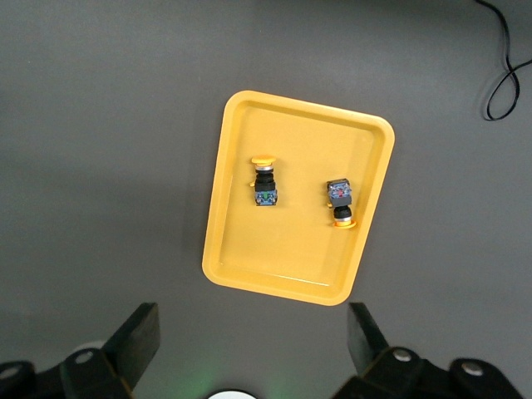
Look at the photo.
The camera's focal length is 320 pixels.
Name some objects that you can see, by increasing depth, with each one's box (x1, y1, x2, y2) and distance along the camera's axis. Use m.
- black cable: [475, 0, 532, 121]; 0.478 m
- yellow plastic tray: [203, 91, 394, 305]; 0.575 m

